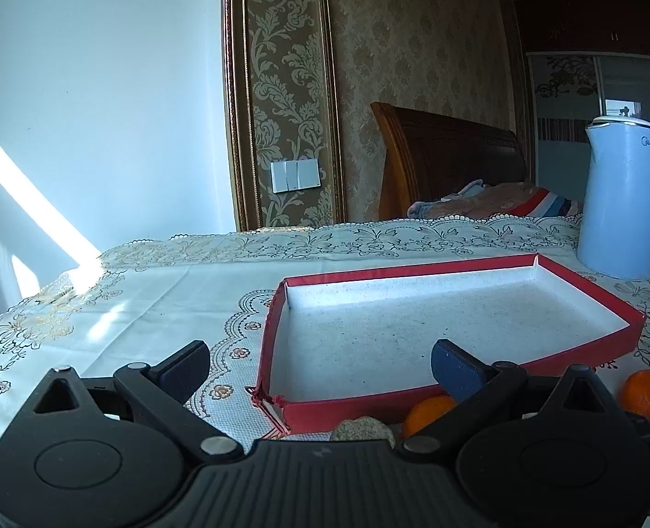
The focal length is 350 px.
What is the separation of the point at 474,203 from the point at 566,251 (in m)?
0.84

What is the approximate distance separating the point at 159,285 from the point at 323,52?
0.94 metres

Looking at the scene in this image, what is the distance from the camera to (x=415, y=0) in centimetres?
133.9

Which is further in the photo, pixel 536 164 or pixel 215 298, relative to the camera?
pixel 536 164

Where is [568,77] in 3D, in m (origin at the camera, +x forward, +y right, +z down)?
(2.504, 2.491, -1.892)

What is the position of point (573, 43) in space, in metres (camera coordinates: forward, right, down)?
(2.283, 2.528, -2.224)

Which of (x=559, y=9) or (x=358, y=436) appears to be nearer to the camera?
(x=358, y=436)

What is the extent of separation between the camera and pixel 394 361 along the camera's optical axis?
26.4cm

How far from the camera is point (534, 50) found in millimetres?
2628

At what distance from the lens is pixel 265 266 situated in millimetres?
497

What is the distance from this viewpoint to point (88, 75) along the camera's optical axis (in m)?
0.62

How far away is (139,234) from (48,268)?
0.27 m

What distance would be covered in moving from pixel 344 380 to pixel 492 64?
104.55 inches

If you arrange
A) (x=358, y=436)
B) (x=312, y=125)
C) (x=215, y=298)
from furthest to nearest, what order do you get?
(x=312, y=125) > (x=215, y=298) > (x=358, y=436)

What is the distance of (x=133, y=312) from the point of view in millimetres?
365

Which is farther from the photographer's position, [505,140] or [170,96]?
[505,140]

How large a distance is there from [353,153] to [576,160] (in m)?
2.98

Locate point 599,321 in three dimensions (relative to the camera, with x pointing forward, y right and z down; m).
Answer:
(0.264, 0.276, 0.059)

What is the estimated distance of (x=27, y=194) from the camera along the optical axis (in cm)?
58.6

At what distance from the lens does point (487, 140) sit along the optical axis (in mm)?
1887

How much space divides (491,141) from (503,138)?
11.79 inches

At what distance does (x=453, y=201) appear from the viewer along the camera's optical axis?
1278 millimetres

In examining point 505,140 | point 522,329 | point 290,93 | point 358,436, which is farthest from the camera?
point 505,140
